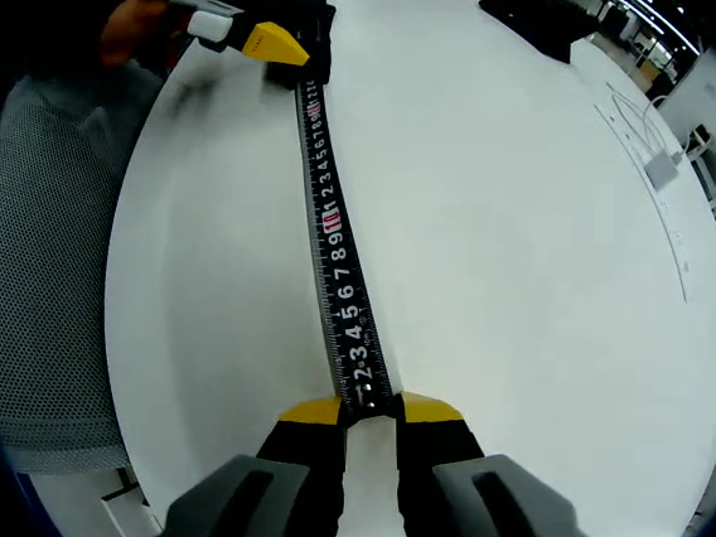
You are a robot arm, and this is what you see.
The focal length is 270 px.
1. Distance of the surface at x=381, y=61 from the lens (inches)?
8
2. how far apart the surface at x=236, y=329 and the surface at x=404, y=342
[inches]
4
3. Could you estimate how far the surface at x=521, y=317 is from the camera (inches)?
5
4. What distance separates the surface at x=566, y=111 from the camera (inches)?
8
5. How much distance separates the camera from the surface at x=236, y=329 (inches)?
5
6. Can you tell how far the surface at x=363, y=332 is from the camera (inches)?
5
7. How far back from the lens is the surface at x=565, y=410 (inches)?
5
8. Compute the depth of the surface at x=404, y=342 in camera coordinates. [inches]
5
